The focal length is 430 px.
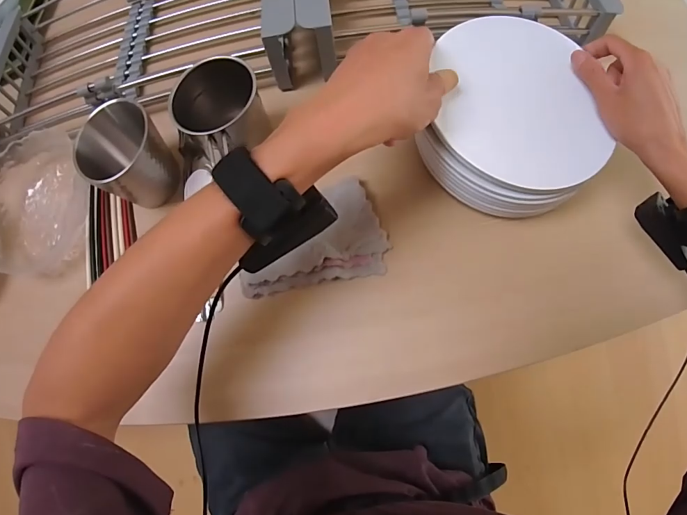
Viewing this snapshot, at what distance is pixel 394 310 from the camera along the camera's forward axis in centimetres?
36.1

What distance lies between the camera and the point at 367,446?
513 mm

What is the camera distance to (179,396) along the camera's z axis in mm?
384

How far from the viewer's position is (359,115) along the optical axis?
0.227 m

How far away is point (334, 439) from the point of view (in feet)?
1.773

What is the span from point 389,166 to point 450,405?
1.127 feet

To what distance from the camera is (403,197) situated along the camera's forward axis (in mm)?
381

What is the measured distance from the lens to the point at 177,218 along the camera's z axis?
216 millimetres

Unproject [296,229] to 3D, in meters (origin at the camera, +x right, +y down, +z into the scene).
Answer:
(-0.030, -0.017, 0.270)

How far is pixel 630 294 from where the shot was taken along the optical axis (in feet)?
1.149

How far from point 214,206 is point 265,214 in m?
0.029

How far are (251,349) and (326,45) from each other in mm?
283

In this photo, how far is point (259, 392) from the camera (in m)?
0.363

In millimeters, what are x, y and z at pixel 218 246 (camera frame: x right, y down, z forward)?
(-65, -5, 219)

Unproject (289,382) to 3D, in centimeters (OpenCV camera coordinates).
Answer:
(-4.8, 10.8, 35.9)

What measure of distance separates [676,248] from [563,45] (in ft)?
0.681
